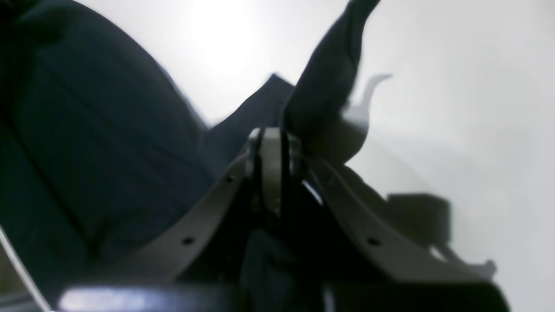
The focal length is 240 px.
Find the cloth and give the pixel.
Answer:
(325, 86)

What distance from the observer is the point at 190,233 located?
0.195 feet
